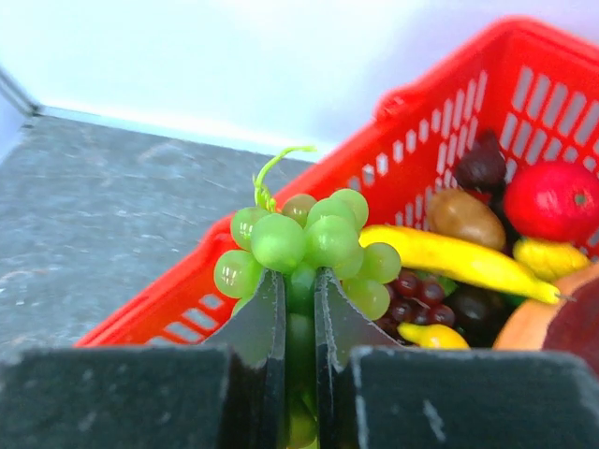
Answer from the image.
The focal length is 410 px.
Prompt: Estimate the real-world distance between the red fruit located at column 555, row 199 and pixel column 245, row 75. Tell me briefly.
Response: Looks like 39.8 centimeters.

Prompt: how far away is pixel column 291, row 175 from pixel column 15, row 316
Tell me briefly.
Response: Roughly 43.4 centimeters.

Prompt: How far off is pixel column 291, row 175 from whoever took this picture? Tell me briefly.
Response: About 59.9 centimeters.

